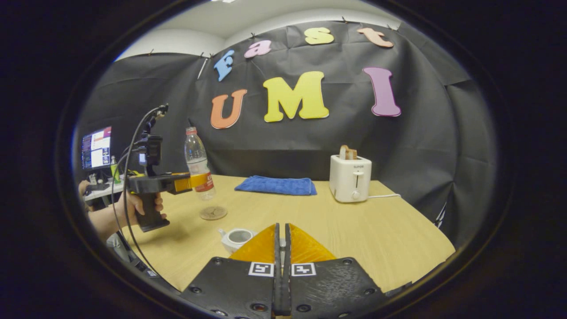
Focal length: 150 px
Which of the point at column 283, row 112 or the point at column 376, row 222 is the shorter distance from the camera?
point at column 376, row 222
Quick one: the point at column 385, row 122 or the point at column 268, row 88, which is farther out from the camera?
point at column 268, row 88
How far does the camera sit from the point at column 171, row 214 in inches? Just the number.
13
